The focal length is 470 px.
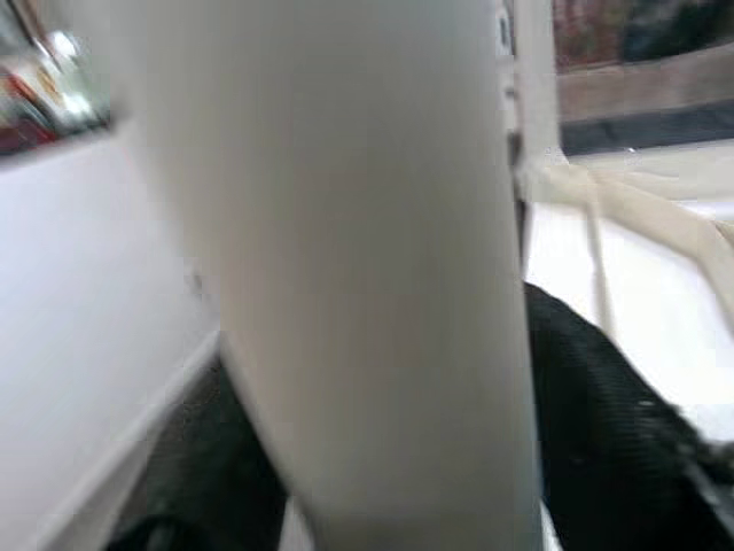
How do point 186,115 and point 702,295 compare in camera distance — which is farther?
point 702,295

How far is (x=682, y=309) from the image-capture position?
289mm

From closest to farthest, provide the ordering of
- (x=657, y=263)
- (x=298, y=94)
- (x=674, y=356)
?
(x=298, y=94)
(x=674, y=356)
(x=657, y=263)

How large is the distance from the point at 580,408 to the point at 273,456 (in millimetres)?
41

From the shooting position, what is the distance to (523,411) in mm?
62

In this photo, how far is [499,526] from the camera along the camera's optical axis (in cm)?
6.4

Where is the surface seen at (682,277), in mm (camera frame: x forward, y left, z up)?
(319, -212, -2)

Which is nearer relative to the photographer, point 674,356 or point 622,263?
point 674,356

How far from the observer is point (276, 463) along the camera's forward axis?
0.205 ft

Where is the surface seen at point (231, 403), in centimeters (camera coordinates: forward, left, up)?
(6.3, 1.9, -1.7)

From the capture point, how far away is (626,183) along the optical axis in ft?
1.422

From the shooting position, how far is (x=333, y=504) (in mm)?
61

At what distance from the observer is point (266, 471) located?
6.1 cm

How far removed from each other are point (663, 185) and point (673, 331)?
0.209m

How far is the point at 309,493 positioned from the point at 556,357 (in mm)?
40

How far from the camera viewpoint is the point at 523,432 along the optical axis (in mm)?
62

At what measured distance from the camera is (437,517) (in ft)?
0.198

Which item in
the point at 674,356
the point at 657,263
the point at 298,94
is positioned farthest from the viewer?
the point at 657,263

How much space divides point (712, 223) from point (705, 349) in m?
0.158

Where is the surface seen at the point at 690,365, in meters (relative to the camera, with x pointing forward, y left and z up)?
(0.248, -0.169, -0.048)

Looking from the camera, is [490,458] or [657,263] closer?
[490,458]

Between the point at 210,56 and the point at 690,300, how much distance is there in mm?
330

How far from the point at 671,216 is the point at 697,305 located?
0.118 m
